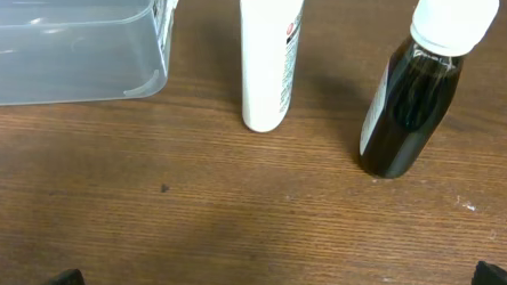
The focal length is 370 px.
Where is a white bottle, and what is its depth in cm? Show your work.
Pixel: (274, 37)
Edges: (240, 39), (298, 42)
Span in pixels = sqrt((298 - 240)**2 + (42 - 39)**2) = 58 px
Real span ~ 2.9 cm
Depth = focal length * real span / span in pixels = 370 * 2.9 / 58 = 18.5 cm
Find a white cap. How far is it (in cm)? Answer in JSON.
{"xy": [456, 14], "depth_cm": 14.9}
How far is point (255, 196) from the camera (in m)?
0.222
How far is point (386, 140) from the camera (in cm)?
20.3
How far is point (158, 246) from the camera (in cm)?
20.3
